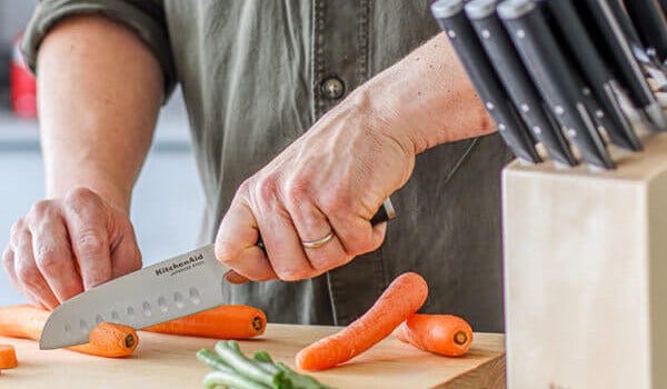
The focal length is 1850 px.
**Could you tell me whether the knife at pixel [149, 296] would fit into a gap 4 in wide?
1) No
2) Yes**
2)

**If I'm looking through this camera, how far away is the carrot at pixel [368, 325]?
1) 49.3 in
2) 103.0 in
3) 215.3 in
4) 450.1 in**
1)

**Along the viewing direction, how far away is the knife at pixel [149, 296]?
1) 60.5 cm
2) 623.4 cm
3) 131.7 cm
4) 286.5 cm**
3)

